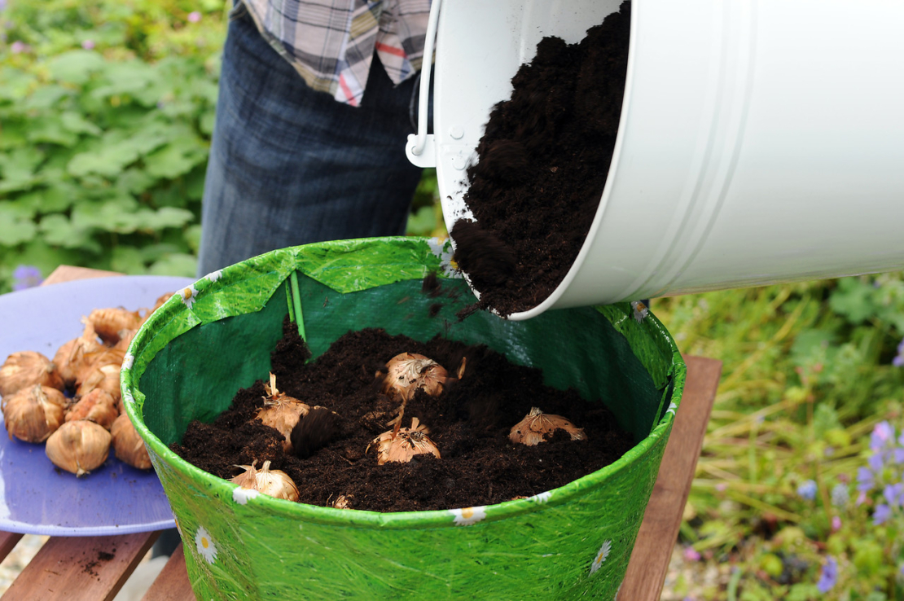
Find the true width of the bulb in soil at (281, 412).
35 mm
